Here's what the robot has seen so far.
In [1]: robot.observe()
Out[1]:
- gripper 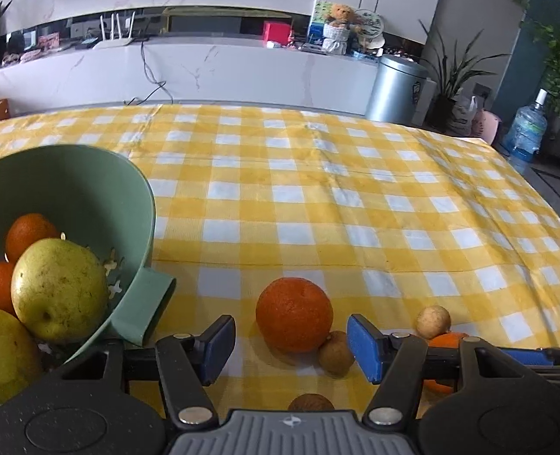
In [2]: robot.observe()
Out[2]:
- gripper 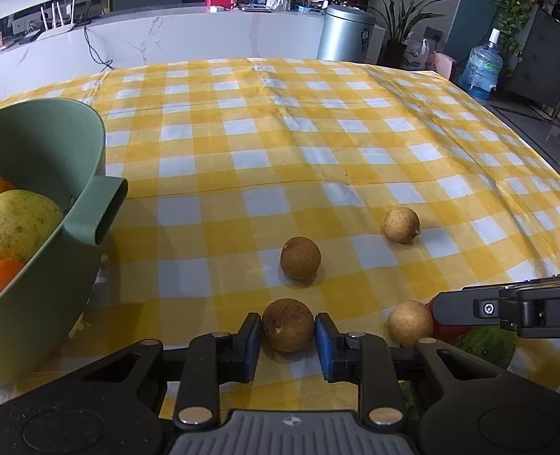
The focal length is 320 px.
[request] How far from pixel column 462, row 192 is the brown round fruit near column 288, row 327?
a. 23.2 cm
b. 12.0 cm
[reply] a. 23.2 cm
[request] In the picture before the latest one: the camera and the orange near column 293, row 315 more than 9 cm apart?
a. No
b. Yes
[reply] b. Yes
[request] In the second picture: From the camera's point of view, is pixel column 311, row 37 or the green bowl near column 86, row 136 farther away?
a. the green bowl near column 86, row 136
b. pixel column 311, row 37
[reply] b. pixel column 311, row 37
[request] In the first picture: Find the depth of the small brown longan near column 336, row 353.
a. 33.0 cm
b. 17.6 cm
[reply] b. 17.6 cm
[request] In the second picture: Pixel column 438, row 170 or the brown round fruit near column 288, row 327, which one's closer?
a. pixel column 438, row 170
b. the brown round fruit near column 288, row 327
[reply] b. the brown round fruit near column 288, row 327
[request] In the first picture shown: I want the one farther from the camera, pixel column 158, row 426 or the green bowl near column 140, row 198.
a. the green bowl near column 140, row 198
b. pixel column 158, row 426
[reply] a. the green bowl near column 140, row 198
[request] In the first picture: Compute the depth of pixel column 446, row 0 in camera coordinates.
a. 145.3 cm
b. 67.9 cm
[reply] a. 145.3 cm
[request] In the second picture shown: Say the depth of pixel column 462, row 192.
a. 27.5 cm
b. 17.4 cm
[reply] a. 27.5 cm
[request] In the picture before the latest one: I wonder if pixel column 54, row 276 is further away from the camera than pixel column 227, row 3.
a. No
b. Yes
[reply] a. No
